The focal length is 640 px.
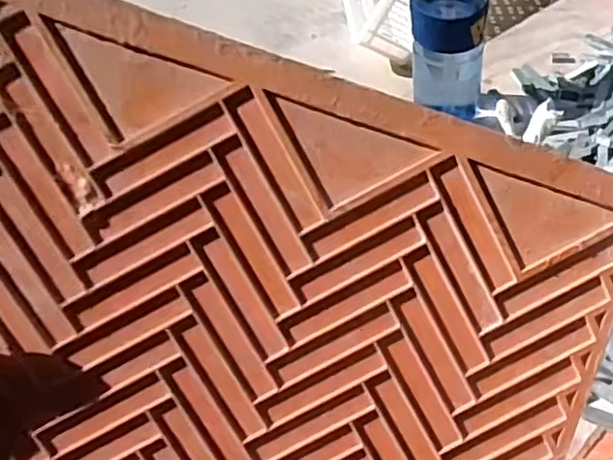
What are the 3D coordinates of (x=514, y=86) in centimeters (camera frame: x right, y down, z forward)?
(28.5, -19.4, 87.4)

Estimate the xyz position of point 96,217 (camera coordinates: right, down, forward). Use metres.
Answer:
(-0.089, -0.003, 0.315)

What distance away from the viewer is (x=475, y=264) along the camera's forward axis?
294 millimetres

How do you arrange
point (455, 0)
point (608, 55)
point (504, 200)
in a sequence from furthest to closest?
point (608, 55), point (455, 0), point (504, 200)

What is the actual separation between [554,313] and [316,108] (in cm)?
14.4

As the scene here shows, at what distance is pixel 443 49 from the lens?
76.7 cm

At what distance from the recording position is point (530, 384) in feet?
0.967

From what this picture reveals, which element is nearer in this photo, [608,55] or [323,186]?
[323,186]

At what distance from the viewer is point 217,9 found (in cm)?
182.9

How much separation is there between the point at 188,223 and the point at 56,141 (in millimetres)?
60

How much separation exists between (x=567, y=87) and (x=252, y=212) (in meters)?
0.681

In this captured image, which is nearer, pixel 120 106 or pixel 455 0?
pixel 120 106

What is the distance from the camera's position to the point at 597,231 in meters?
0.283

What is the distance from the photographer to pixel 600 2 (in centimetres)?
99.4

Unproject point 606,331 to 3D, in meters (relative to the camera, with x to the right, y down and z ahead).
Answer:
(0.144, 0.047, 0.284)

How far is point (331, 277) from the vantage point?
308mm

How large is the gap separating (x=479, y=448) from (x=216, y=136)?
0.191 metres

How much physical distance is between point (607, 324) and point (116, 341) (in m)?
0.232

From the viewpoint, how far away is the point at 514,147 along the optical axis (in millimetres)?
288

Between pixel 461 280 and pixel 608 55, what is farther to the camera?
pixel 608 55

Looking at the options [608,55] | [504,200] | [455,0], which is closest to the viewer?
[504,200]

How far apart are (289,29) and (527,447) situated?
1.644 meters

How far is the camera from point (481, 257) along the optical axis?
0.294 m
